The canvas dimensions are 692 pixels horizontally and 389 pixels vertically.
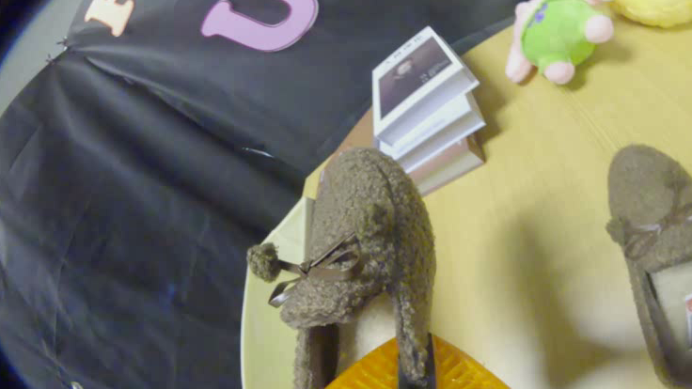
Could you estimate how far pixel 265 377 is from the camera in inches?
13.43

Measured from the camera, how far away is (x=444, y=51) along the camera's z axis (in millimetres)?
420

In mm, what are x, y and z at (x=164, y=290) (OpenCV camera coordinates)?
(-535, 282, 723)

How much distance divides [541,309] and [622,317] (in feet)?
0.280

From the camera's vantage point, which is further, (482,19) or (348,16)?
(348,16)

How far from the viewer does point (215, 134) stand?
3.511ft

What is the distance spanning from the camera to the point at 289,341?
1.331ft

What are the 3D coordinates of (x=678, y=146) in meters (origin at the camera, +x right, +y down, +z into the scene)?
(0.314, -0.070, 0.164)

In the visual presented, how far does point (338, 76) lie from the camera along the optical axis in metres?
0.889

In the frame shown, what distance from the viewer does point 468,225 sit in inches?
14.41

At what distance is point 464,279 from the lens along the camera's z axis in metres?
0.330

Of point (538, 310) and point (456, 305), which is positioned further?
point (456, 305)

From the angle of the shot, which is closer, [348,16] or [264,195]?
[348,16]

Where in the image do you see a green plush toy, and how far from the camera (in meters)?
(561, 35), 0.262 meters

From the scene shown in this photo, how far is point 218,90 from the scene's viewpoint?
38.12 inches

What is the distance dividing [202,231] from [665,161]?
1.046 meters

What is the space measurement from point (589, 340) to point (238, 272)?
91.5 centimetres

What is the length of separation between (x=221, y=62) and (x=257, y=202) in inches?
22.51
